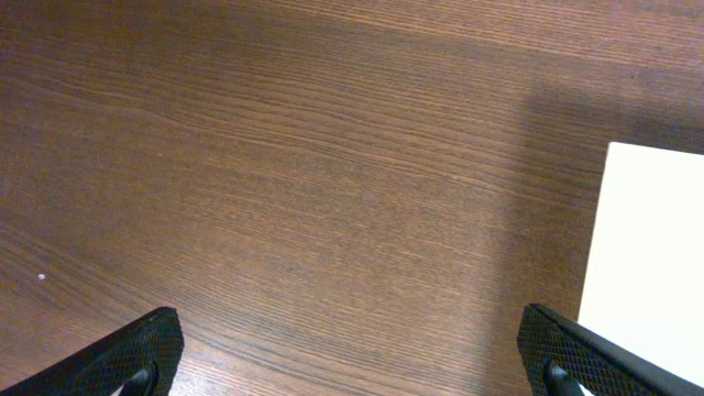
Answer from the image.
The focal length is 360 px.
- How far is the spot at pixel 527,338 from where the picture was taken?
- Depth: 9.2 centimetres.
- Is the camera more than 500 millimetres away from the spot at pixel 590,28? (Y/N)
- N
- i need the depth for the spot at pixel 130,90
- It's roughly 30.2 centimetres from the lens.
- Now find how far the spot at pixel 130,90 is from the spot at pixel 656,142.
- Somewhere around 40.2 centimetres.
